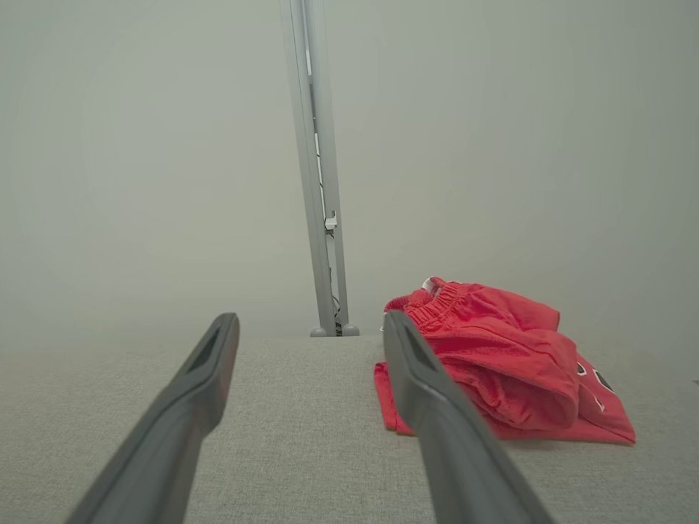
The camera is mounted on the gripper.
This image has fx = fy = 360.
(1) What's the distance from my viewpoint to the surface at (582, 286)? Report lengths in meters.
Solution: 0.788
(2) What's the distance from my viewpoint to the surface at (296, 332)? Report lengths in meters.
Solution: 0.822
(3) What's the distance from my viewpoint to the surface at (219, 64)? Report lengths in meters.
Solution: 0.687
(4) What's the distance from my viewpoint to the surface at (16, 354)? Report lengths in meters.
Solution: 0.535
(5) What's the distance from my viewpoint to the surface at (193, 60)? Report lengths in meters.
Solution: 0.685
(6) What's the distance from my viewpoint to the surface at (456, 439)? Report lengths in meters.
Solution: 0.067
